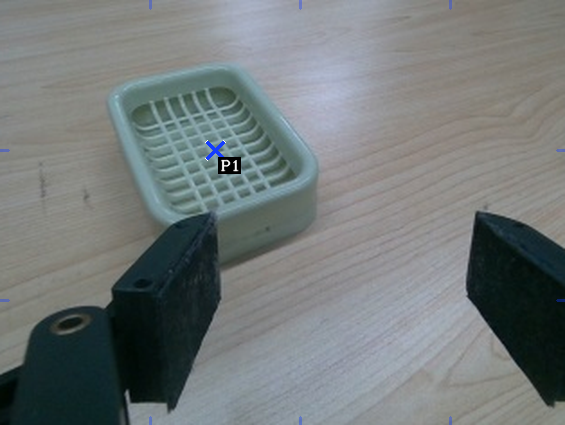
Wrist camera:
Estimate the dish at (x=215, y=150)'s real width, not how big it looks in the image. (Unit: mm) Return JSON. {"value_mm": 83}
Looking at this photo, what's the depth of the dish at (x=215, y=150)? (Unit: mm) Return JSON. {"value_mm": 224}
